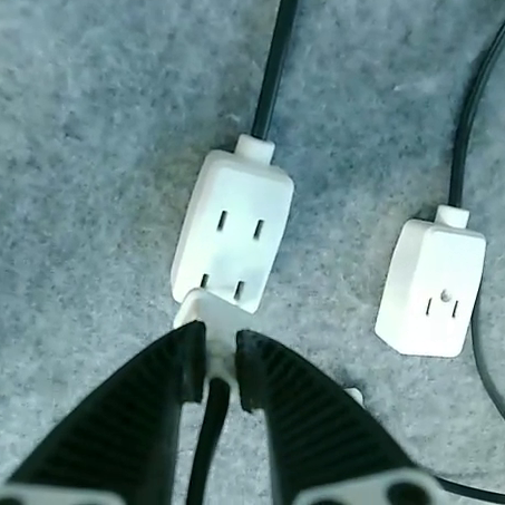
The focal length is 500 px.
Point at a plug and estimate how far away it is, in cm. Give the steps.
Pixel: (433, 281)
Endpoints: (415, 354), (451, 207)
Size in pixels = √((451 - 415)² + (354 - 207)²) = 151 px
Actual size ≈ 5.7 cm
Distance from the camera = focal length × actual size / size in pixels = 500 × 5.7 / 151 = 18.9 cm
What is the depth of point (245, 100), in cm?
16.1
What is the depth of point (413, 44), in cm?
16.9
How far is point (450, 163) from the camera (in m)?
0.192
